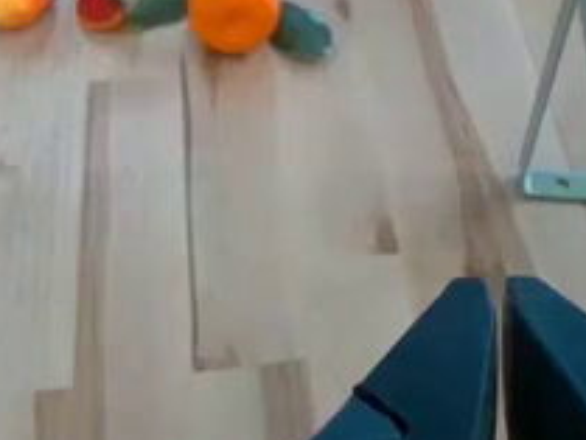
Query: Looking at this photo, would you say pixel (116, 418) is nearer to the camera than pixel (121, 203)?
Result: yep
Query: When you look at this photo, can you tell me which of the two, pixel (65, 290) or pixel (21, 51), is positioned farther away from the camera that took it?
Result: pixel (21, 51)
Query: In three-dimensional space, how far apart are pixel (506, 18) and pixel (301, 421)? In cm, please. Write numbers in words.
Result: twenty-five centimetres
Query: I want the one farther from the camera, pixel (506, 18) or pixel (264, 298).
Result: pixel (506, 18)
